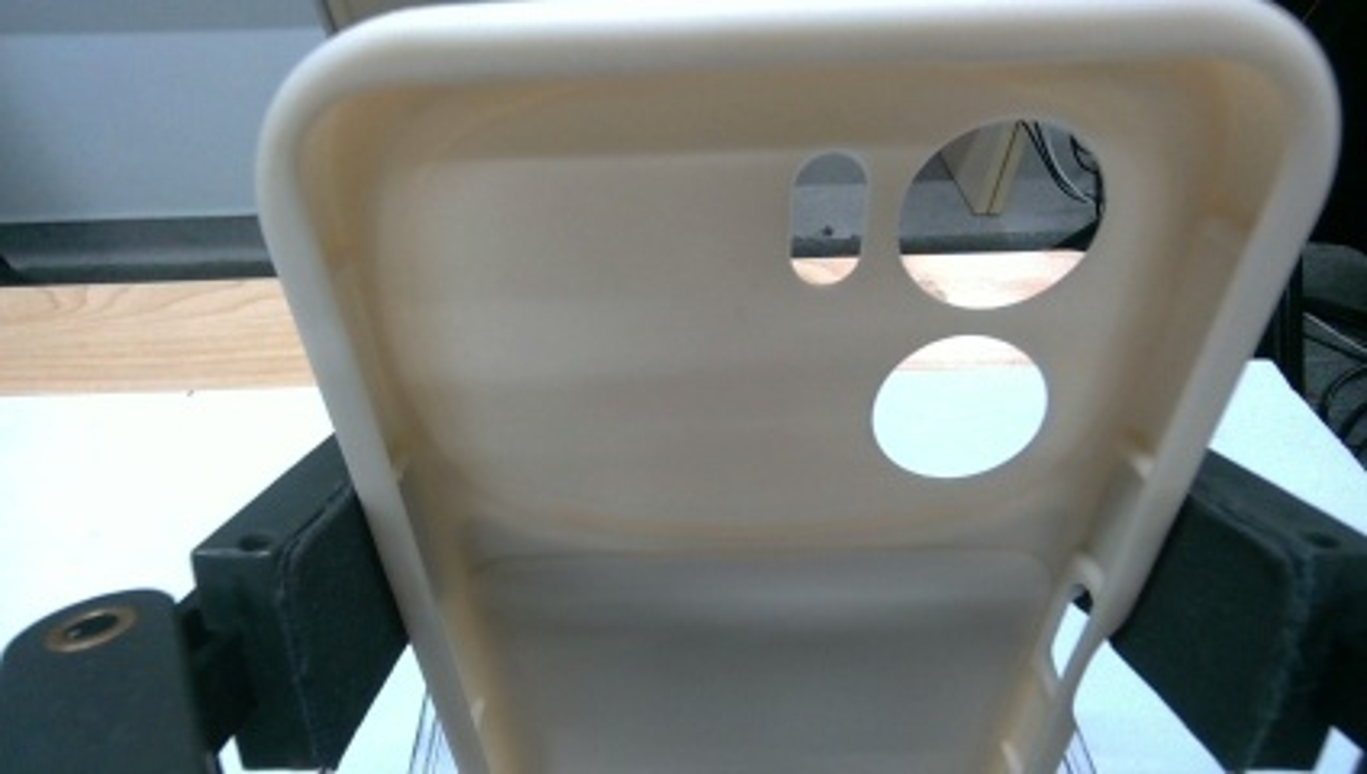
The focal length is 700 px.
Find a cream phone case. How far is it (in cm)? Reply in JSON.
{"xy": [775, 404], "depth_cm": 6.8}
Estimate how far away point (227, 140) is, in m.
1.258
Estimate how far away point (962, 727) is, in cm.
9.4
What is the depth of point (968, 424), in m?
0.239
